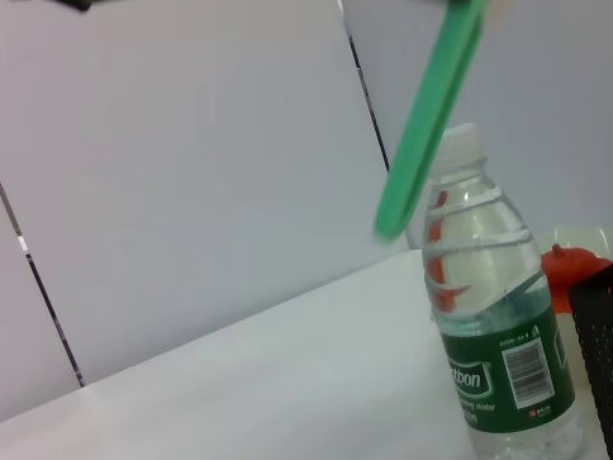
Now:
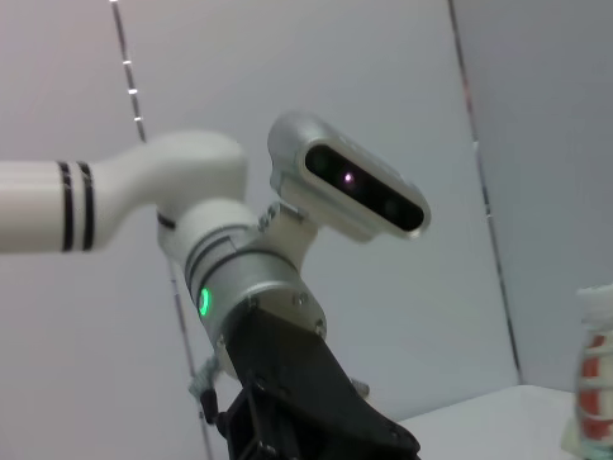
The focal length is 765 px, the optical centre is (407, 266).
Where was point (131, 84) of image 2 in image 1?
out of view
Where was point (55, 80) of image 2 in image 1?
out of view
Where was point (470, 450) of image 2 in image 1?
[352, 328]
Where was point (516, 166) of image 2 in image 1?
[379, 7]
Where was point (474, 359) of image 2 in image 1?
[358, 229]
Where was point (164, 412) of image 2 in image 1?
[7, 325]
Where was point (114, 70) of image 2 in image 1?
out of view
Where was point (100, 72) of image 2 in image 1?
out of view
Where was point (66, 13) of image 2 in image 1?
out of view
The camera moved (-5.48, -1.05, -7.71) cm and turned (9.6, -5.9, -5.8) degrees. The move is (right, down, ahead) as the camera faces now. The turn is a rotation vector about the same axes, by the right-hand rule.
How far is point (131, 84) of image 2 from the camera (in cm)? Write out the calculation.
In image 1: out of view, so can't triangulate
Depth: about 85.5 cm
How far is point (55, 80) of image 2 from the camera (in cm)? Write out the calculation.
In image 1: out of view, so can't triangulate
Depth: about 82.7 cm
